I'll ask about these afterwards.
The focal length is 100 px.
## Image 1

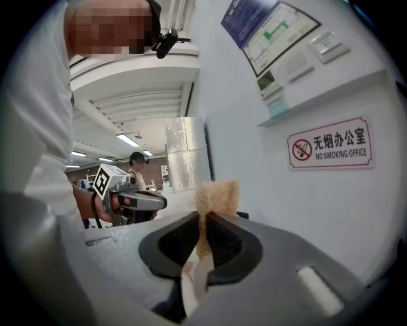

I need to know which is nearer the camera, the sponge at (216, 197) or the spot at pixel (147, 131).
The sponge at (216, 197)

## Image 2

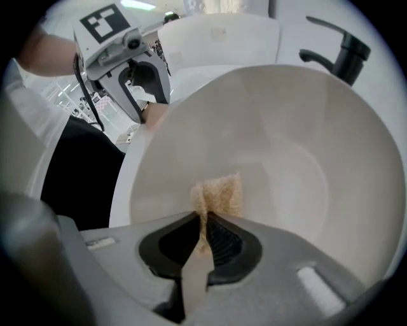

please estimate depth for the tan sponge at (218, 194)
About 0.108 m

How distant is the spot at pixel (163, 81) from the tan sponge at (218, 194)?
About 0.203 m

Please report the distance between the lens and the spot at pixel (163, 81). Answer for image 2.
About 0.134 m

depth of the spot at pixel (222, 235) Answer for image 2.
About 0.073 m

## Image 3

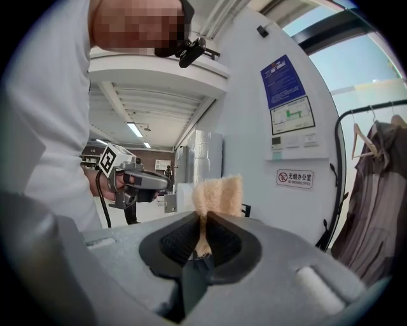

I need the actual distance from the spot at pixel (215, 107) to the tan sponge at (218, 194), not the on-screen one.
About 1.771 m

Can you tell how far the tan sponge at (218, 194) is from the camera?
About 0.107 m

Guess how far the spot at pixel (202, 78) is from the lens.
About 1.089 m

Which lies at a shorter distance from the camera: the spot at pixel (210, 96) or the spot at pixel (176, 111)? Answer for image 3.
The spot at pixel (210, 96)

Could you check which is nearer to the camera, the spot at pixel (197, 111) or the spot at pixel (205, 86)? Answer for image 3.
The spot at pixel (205, 86)

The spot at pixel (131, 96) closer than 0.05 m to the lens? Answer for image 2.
No

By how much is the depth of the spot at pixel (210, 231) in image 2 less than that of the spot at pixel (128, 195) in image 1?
0.080 m

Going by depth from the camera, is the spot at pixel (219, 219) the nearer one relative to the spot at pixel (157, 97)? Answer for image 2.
Yes

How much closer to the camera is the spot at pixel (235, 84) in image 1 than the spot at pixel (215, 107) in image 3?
1.127 m

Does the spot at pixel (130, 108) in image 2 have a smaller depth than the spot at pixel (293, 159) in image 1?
Yes

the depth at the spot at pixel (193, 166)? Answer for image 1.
About 0.852 m

